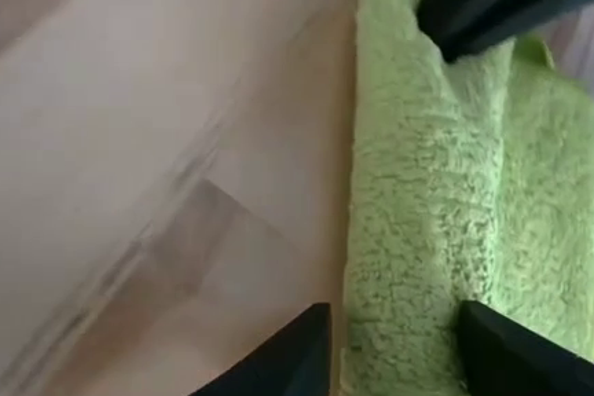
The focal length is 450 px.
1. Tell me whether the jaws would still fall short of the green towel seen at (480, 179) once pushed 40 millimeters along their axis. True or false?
false
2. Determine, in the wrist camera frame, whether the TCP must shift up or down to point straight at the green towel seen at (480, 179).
up
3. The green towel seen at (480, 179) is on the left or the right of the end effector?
right
